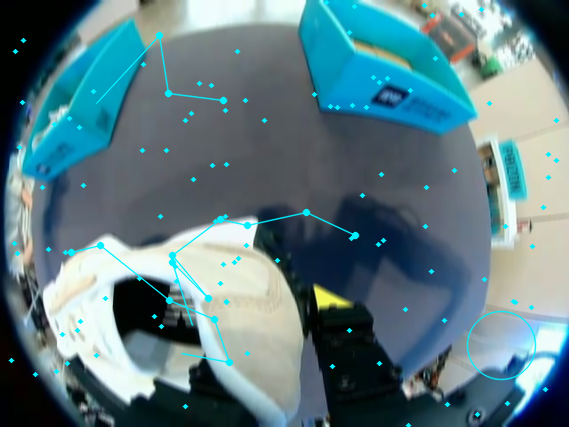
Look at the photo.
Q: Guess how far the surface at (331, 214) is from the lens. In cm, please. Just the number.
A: 27.4
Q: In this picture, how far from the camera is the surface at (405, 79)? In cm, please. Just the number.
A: 18.2
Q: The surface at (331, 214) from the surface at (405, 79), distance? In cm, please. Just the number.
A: 24.4
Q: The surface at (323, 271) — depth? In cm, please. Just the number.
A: 26.6
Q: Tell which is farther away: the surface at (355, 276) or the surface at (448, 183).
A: surface at (448, 183)
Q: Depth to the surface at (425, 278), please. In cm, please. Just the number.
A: 31.1
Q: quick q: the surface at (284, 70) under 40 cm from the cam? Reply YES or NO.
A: YES
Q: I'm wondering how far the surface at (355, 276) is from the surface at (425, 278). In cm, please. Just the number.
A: 18.5
